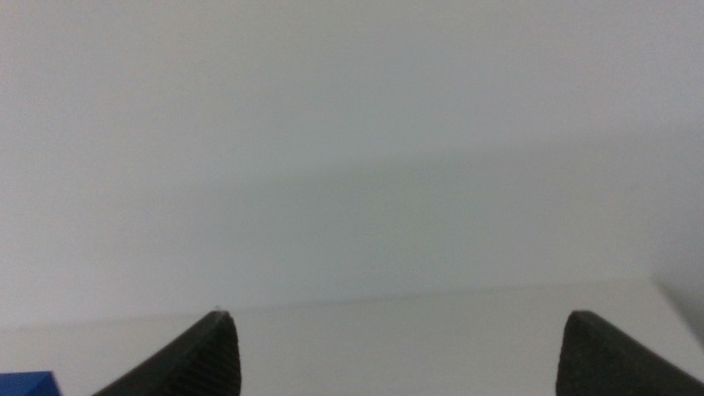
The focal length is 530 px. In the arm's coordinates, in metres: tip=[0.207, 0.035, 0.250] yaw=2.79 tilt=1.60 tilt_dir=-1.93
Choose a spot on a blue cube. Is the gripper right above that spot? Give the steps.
Blue cube: at (25, 390)
Where the gripper would land: below the picture
Gap right in the picture ≈ -0.244 m
Gap up in the picture ≈ 0.181 m
Picture right, in the arm's axes = (cos(yaw), sin(yaw)) = (cos(2.79), sin(2.79)) = (-0.939, 0.344)
Picture up, in the arm's axes = (-sin(yaw), cos(yaw)) = (-0.344, -0.939)
Move = gap right * picture right + gap up * picture up = -0.244 * (-0.939, 0.344) + 0.181 * (-0.344, -0.939) = (0.167, -0.254) m
Goal = tip + move = (0.207, 0.035) + (0.167, -0.254) = (0.374, -0.219) m
Length of the move = sqrt(0.167^2 + (-0.254)^2) = 0.304 m
Lined up (within 0.02 m)? 0.304 >= 0.02, so no
